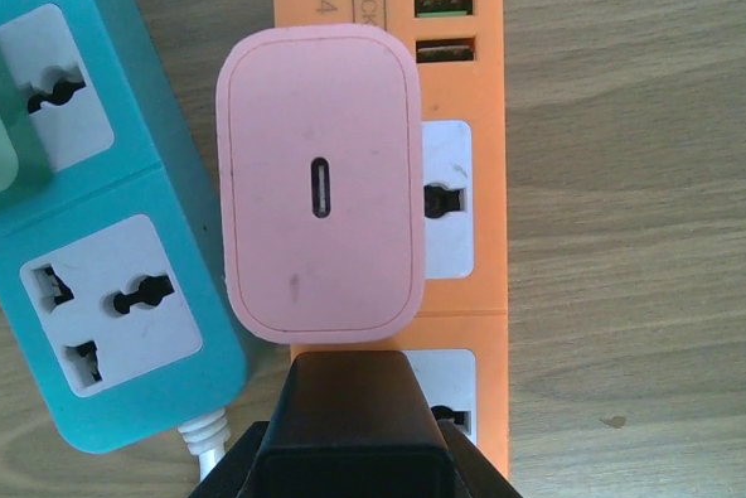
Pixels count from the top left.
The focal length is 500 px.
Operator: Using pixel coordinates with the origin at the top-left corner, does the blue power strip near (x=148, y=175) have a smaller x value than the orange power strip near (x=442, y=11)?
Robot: yes
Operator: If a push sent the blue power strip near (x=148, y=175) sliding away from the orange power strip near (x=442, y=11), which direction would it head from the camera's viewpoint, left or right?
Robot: left
